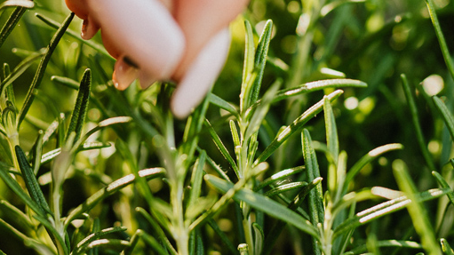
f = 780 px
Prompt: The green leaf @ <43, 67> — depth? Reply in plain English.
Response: The range from the camera to the green leaf @ <43, 67> is 0.149 metres.

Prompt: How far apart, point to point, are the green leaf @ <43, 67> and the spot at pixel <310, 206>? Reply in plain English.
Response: The real-world distance between the green leaf @ <43, 67> and the spot at pixel <310, 206> is approximately 0.058 metres.

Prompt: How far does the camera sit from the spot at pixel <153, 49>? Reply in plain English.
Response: The scene depth at the spot at pixel <153, 49> is 0.136 metres.

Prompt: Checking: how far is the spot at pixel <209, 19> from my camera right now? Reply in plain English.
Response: From the viewpoint of this photo, the spot at pixel <209, 19> is 0.143 metres away.

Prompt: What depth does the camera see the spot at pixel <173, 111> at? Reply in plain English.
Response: The distance from the camera to the spot at pixel <173, 111> is 0.139 metres.

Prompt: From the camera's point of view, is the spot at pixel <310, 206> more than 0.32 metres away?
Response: nope

